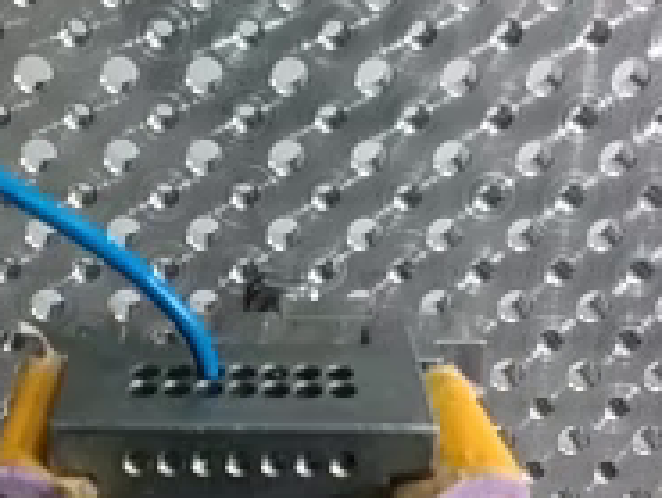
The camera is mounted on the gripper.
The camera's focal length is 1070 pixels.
Q: Tell me the distance from the viewpoint to the point at (531, 8).
A. 10.0 inches B. 48.2 inches C. 16.9 inches D. 28.5 inches
A: A.
Q: depth from camera for the perforated table at (631, 48)
A. 17.1 inches B. 28.7 inches C. 10.2 inches
A: C.
Q: Find the distance between the point at (499, 48) and the camera.
A. 4.5 inches B. 6.8 inches C. 3.0 inches D. 10.1 inches
A: D.
Q: What distance separates the point at (545, 410) from the camera?
A. 21.0 inches B. 11.8 inches
A: B.
Q: Estimate depth: the point at (595, 334).
A. 11.4 inches B. 18.7 inches C. 7.0 inches
A: A.
Q: what depth is the point at (212, 209) at
A. 6.7 inches B. 10.4 inches C. 16.2 inches
A: B.
Q: At what distance from the camera does the point at (5, 209) appear?
A. 10.2 inches B. 5.2 inches
A: A.
